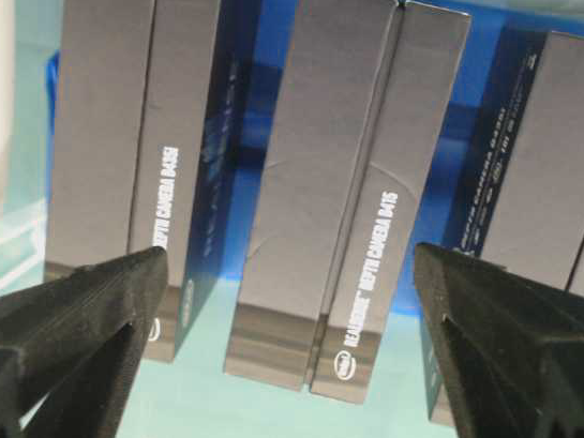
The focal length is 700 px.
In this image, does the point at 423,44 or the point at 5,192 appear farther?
the point at 5,192

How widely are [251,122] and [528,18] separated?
0.129 metres

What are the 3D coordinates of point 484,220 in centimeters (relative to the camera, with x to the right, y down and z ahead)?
(6.7, 0.0, 24.1)

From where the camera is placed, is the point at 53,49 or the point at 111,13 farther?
the point at 53,49

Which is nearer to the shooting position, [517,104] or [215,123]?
[517,104]

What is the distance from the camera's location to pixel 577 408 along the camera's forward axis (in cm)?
8.4

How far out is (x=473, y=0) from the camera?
27.8 cm

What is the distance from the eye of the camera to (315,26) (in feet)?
0.723

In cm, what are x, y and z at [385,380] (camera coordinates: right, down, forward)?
(5.2, 9.0, 38.5)

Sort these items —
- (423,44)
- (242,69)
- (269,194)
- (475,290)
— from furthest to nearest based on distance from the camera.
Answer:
(242,69), (269,194), (423,44), (475,290)

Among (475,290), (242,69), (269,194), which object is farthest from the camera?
(242,69)

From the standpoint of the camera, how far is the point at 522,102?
0.226 metres

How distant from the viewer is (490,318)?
0.117m

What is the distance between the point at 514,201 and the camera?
229mm

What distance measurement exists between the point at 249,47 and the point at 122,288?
19.0 centimetres

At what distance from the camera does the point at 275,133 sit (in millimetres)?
232

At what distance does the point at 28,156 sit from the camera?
12.27 inches

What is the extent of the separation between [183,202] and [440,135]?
0.131 metres

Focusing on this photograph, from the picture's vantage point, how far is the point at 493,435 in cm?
11.9

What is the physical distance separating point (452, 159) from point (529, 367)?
227 millimetres

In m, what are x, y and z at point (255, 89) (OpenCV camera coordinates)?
(-0.017, -0.060, 0.322)
